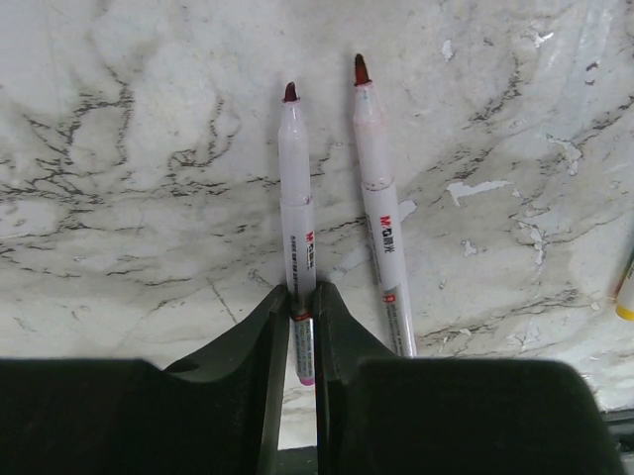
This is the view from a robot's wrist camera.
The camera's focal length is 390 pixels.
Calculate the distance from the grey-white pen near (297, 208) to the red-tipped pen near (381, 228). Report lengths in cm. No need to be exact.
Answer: 3 centimeters
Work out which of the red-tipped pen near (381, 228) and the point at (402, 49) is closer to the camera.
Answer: the point at (402, 49)
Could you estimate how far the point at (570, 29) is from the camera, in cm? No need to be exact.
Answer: 9 centimeters
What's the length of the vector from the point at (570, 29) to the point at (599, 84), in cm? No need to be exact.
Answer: 2 centimeters
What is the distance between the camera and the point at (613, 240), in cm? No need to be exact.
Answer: 14 centimeters
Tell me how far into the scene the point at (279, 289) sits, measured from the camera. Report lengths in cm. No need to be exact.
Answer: 13 centimeters
